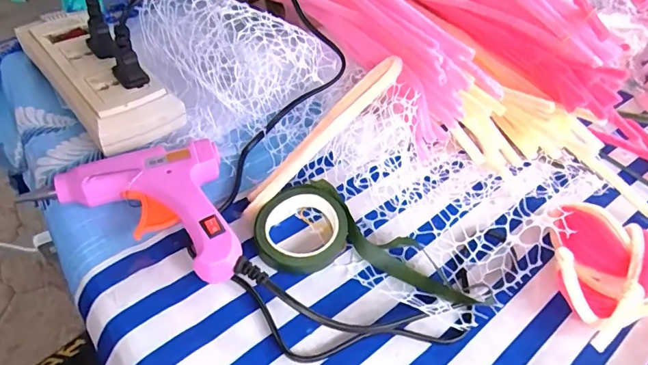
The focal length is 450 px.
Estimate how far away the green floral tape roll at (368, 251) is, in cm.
29.6
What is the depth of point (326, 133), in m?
0.304
